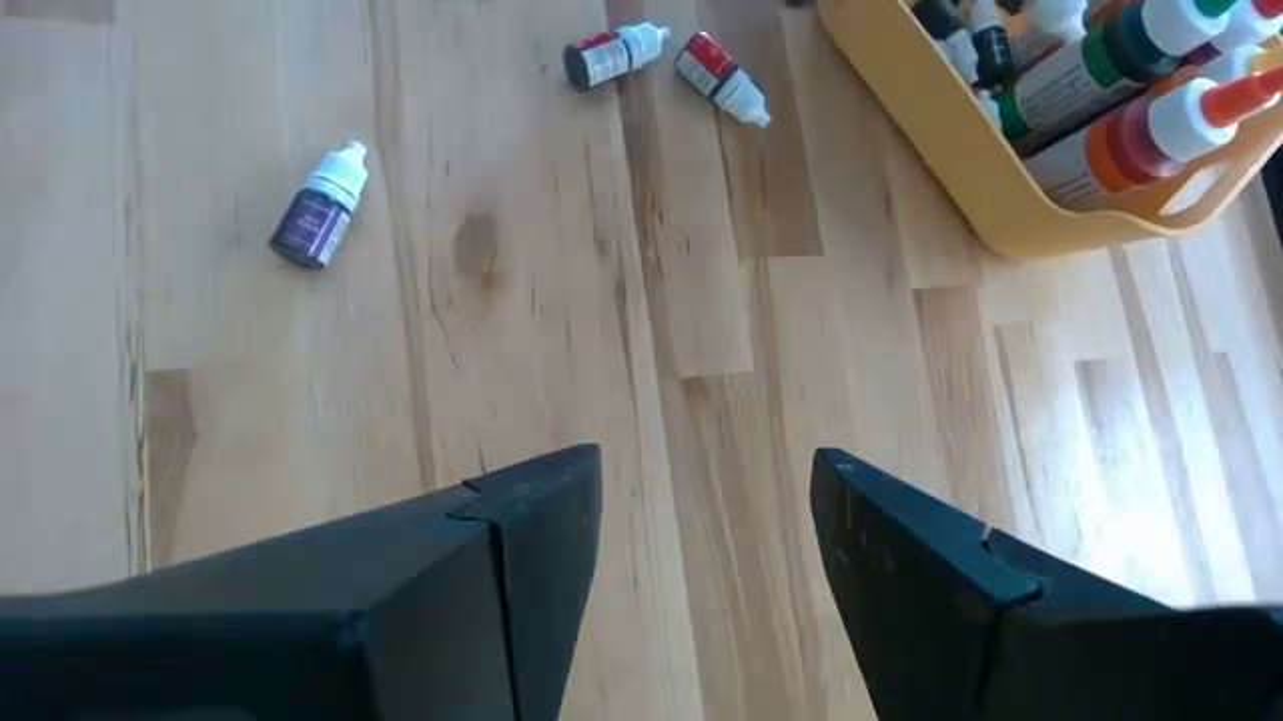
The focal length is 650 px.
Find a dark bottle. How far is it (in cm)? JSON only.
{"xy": [305, 241], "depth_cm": 21.7}
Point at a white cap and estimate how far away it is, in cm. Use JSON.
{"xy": [341, 173], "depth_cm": 22.7}
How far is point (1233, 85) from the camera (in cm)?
23.2
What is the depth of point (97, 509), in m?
0.202
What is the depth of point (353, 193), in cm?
23.0
